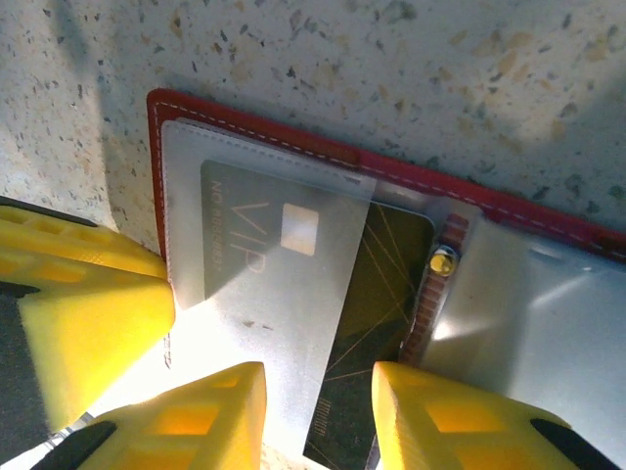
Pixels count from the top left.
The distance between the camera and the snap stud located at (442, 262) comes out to 7.3 cm.
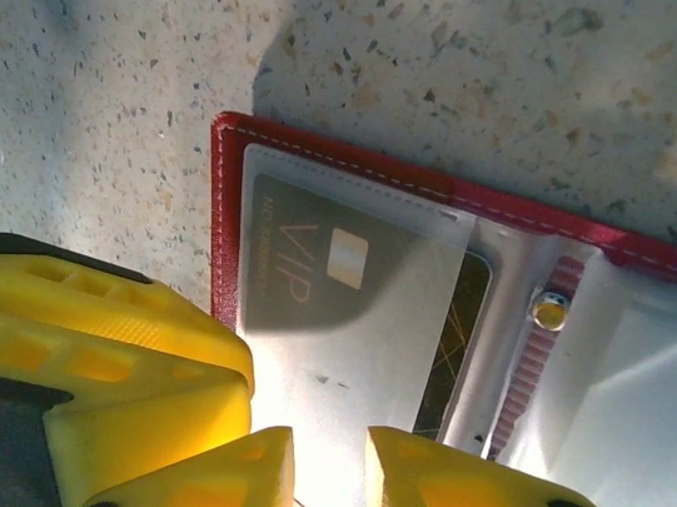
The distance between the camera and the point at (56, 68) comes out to 15.8 cm.
